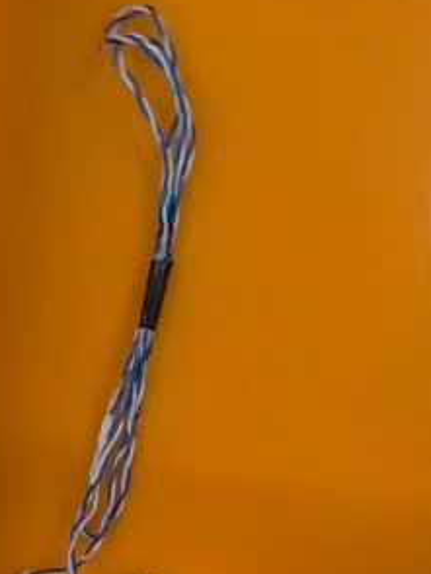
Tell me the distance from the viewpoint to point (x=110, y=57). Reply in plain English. The depth is 210 mm.
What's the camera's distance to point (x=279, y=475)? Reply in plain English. 227 mm from the camera.
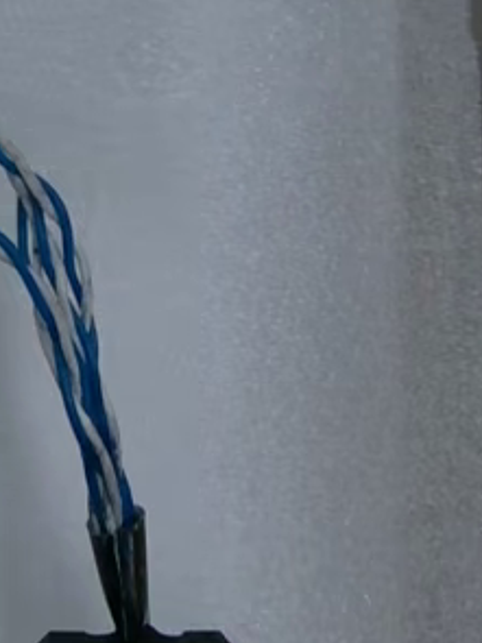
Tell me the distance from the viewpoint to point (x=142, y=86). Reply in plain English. The depth is 127 mm.
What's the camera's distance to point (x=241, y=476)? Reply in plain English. 154 mm from the camera.
